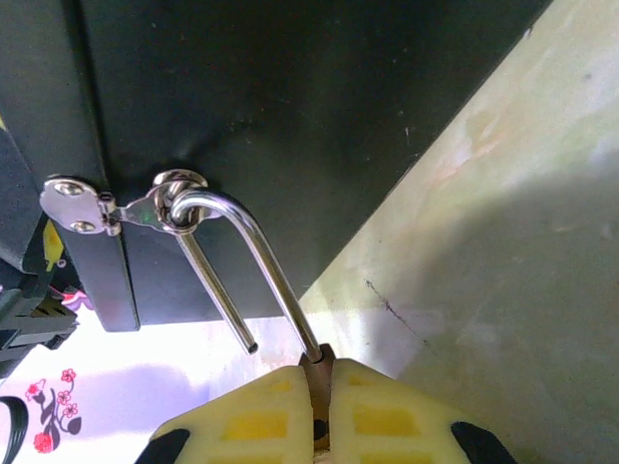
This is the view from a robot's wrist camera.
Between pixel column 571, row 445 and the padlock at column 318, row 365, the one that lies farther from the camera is the padlock at column 318, row 365.
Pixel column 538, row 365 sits 6.6 centimetres from the camera.
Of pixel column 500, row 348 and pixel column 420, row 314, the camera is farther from pixel column 420, row 314.
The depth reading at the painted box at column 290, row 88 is 7.1 centimetres.
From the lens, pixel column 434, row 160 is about 9.2 centimetres away.
